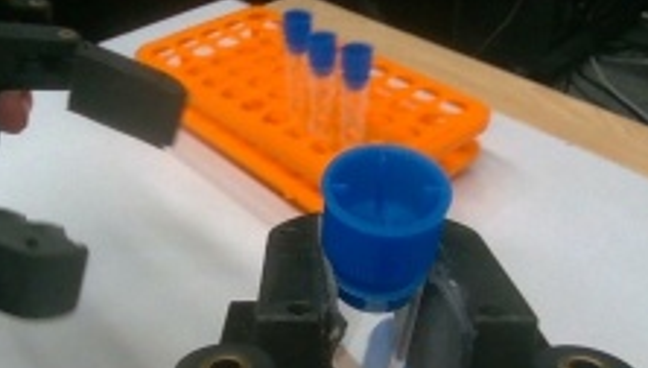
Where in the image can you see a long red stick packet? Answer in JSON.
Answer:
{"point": null}
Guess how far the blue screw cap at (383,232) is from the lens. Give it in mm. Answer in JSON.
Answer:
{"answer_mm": 73}
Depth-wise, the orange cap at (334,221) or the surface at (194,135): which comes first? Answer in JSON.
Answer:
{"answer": null}
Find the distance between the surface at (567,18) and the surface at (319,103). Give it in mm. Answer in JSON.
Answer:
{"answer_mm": 1628}
